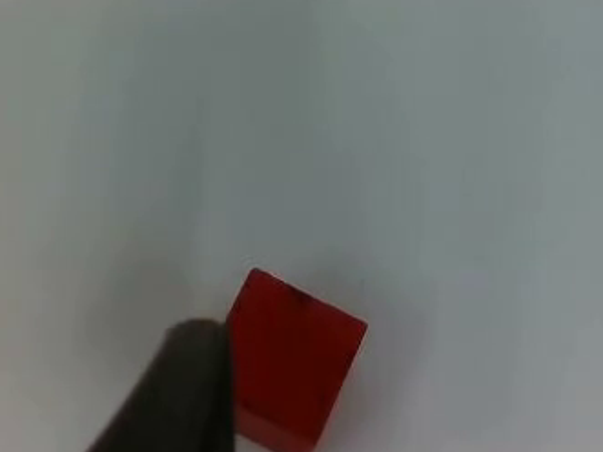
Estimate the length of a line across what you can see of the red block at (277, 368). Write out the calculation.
Actual size ~ 6.0 cm
Edges: (244, 435), (313, 297)
Size in the image = sqrt((313 - 244)**2 + (435 - 297)**2) = 154 px
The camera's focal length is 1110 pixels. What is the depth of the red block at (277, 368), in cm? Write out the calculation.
Depth = focal length * actual size / size in the image = 1110 * 6.0 / 154 = 43.2 cm
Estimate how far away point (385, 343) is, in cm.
46.2
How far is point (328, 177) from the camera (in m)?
0.494
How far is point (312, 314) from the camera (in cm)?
41.5
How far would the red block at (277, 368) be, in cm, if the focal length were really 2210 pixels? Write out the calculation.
Depth = focal length * actual size / size in the image = 2210 * 6.0 / 154 = 86.1 cm
